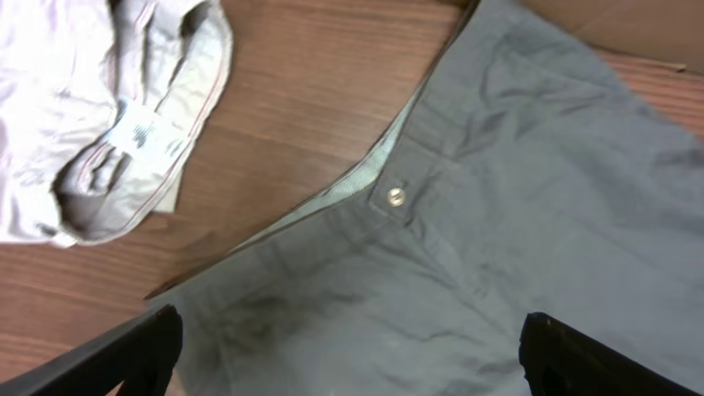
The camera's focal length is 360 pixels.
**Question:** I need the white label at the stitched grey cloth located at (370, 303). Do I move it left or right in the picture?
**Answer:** right

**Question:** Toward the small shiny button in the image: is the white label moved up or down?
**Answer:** down

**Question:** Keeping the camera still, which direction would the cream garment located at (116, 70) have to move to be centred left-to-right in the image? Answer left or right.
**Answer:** right

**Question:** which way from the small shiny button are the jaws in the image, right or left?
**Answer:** left

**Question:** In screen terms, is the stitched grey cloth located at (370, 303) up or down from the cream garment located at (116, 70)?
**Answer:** down

